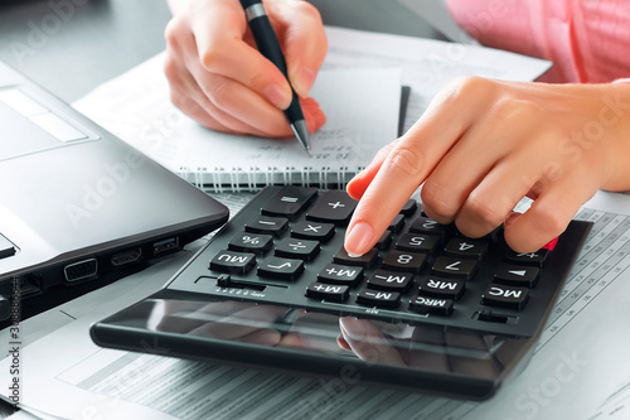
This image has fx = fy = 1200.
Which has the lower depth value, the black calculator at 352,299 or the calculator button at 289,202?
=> The nearer one is the black calculator.
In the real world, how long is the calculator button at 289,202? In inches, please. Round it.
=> It's 1 in long.
